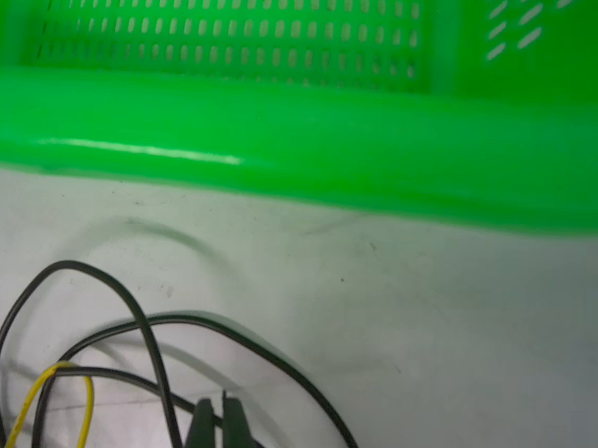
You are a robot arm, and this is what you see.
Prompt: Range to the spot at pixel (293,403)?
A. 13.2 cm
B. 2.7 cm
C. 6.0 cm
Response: A. 13.2 cm

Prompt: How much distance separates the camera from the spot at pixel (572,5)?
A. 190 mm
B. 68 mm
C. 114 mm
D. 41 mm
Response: C. 114 mm

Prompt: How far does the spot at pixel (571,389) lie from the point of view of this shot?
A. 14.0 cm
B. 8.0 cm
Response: A. 14.0 cm

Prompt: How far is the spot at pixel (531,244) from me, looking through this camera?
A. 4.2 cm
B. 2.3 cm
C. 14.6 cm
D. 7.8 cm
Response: C. 14.6 cm

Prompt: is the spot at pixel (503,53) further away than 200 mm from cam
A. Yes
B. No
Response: B. No

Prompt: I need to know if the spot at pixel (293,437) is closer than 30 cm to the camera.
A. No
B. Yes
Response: B. Yes

